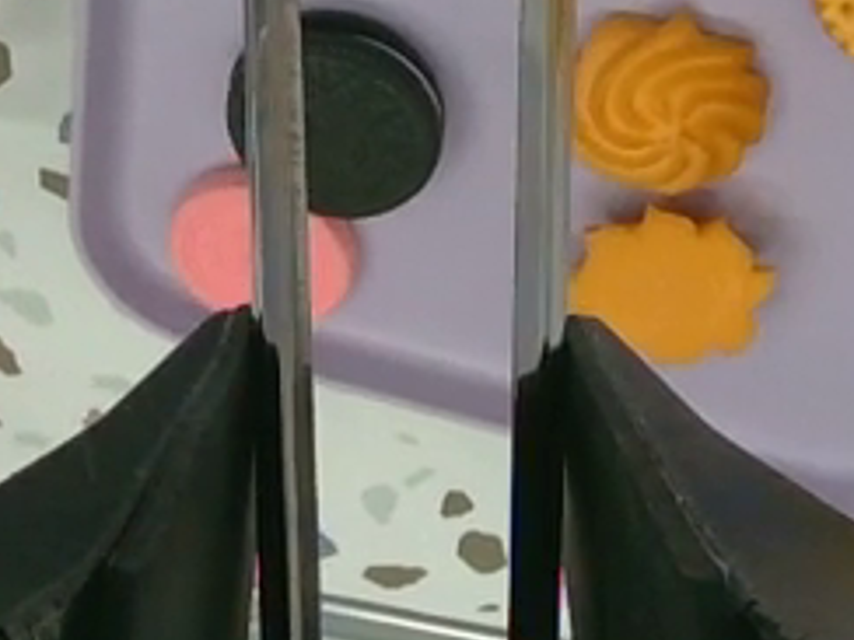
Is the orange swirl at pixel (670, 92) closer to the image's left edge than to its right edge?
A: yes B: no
B: no
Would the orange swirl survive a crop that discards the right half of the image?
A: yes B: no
B: no
